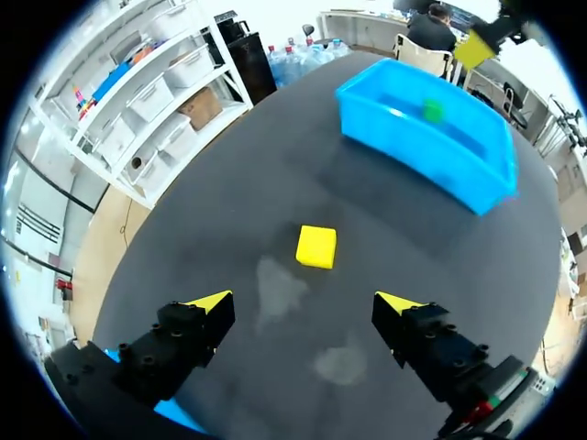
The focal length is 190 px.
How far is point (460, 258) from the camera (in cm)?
15.9
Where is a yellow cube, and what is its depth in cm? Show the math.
Pixel: (316, 245)
Opposite edges: (313, 266), (319, 228)
Size in pixels = √((319 - 313)² + (266 - 228)²) = 38 px
Actual size ≈ 3.4 cm
Distance = focal length × actual size / size in pixels = 190 × 3.4 / 38 = 17.0 cm
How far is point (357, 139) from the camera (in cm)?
23.1
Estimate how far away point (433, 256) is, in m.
0.168
